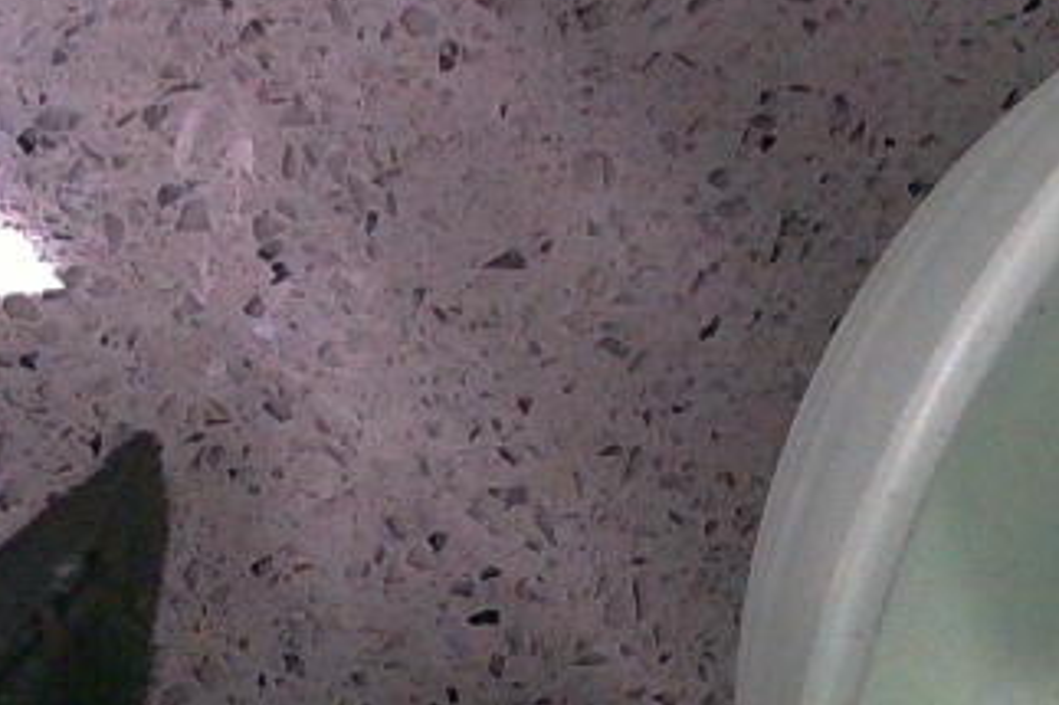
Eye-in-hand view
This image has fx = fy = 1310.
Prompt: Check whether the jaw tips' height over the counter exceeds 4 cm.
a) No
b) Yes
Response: a

